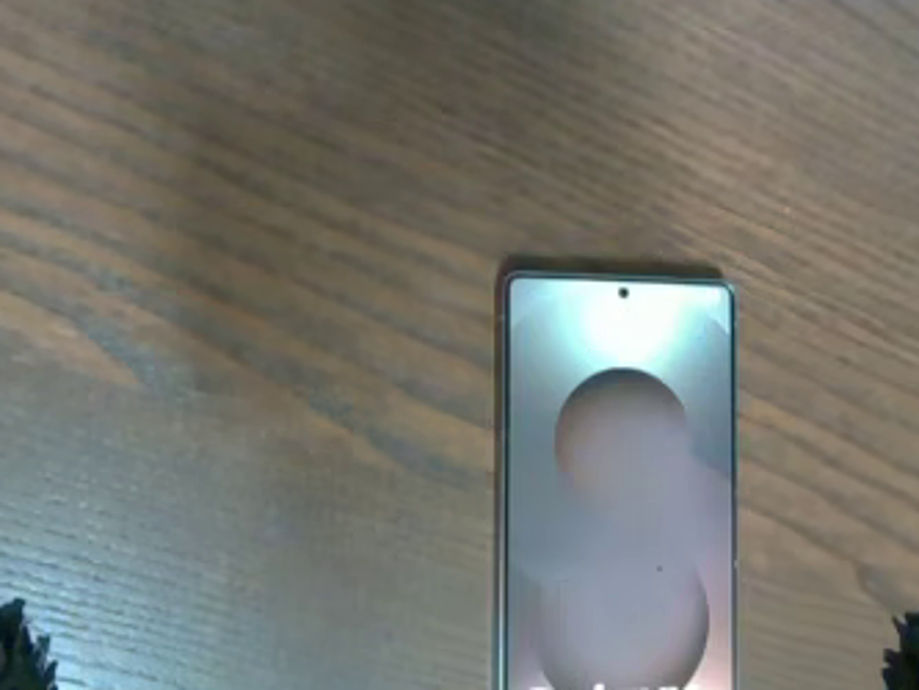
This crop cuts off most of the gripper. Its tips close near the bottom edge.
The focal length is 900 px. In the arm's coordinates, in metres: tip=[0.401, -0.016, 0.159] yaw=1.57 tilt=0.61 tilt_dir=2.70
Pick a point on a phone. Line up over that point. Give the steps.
Phone: pixel (616, 382)
Where the gripper would land: (274, 520)
Offset right in the image: about 0.101 m
Offset up in the image: about 0.041 m
Image right, in the arm's axes = (cos(yaw), sin(yaw)) = (cos(1.57), sin(1.57)) = (0.001, 1.000)
Image up, in the arm's axes = (-sin(yaw), cos(yaw)) = (-1.000, 0.001)
Move = offset right * image right + offset up * image up = 0.101 * (0.001, 1.000) + 0.041 * (-1.000, 0.001) = (-0.041, 0.101) m
Target = tip + move = (0.401, -0.016) + (-0.041, 0.101) = (0.360, 0.085) m
Distance to move = sqrt((-0.041)^2 + 0.101^2) = 0.109 m
Lined up already (within 0.02 m)? 0.109 >= 0.02, so no
